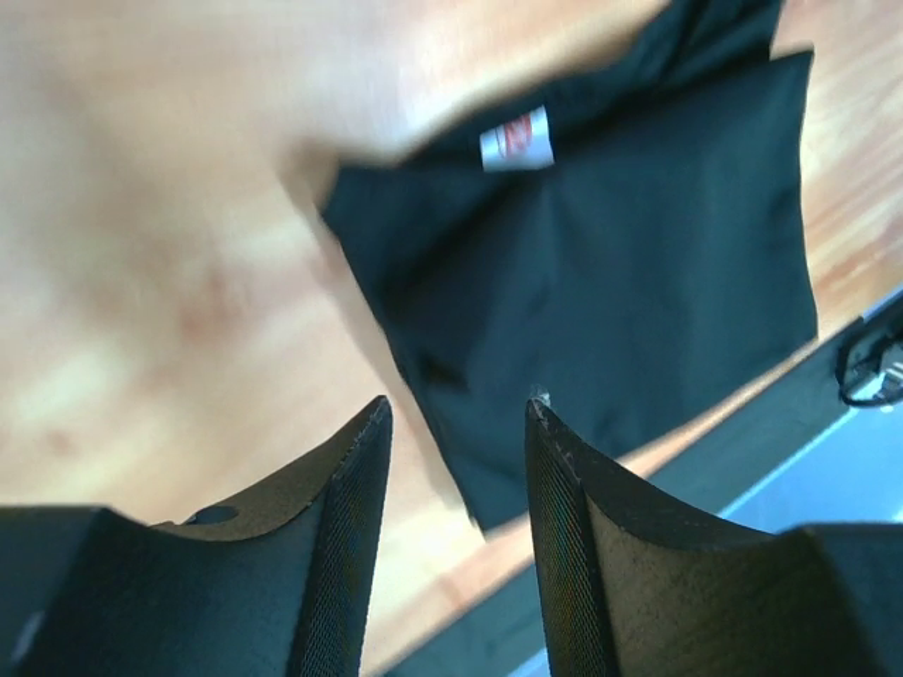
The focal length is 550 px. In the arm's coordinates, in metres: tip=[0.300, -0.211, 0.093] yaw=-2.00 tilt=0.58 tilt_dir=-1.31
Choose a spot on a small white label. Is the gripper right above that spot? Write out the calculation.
Small white label: pixel (515, 140)
Spot straight below the gripper: (377, 321)
Offset right in the image ≈ 0.066 m
Offset up in the image ≈ 0.055 m
Image right, in the arm's axes = (cos(yaw), sin(yaw)) = (cos(-2.00), sin(-2.00)) = (-0.416, -0.909)
Image up, in the arm's axes = (-sin(yaw), cos(yaw)) = (0.909, -0.416)
Move = offset right · image right + offset up · image up = 0.066 · (-0.416, -0.909) + 0.055 · (0.909, -0.416) = (0.023, -0.083) m
Goal = tip + move = (0.300, -0.211) + (0.023, -0.083) = (0.323, -0.294) m
Distance to move = √(0.023² + (-0.083)²) = 0.086 m
Lined up (within 0.02 m)? 0.086 ≥ 0.02, so no
